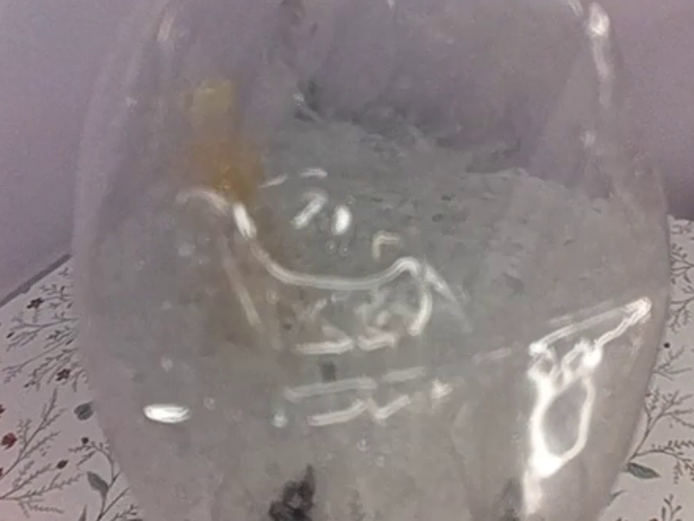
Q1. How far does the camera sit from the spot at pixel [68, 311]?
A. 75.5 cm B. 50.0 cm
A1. B

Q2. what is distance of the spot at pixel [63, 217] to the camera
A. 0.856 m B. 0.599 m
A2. B

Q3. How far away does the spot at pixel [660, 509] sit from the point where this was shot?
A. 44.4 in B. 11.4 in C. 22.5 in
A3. B

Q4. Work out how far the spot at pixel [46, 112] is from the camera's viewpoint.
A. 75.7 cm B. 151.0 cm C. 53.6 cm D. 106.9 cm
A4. C

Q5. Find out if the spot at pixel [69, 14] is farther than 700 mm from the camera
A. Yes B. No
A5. B

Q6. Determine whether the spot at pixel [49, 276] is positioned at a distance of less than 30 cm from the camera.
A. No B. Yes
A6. A

